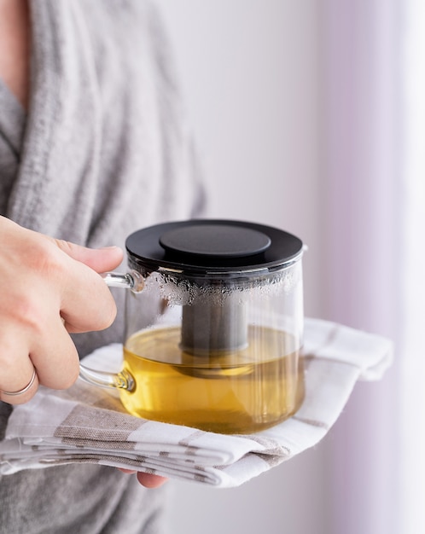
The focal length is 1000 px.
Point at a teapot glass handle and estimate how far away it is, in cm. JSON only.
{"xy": [124, 374], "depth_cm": 66.2}
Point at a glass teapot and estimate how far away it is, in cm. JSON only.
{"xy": [212, 325], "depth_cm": 62.0}
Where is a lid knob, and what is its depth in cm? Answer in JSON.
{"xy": [215, 240], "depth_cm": 64.4}
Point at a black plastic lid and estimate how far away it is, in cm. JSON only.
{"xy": [212, 246], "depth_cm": 62.9}
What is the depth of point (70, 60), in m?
0.795
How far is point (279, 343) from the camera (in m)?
0.648
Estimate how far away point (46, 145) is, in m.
0.757
